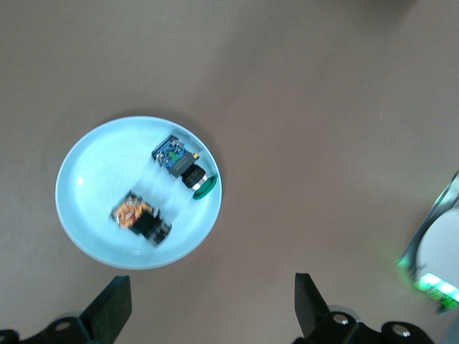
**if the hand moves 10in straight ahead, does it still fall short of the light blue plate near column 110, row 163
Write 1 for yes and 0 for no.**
0

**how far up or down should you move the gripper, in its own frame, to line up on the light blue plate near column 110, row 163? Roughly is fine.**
up by 0.06m

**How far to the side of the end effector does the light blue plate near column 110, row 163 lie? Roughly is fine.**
left by 0.13m

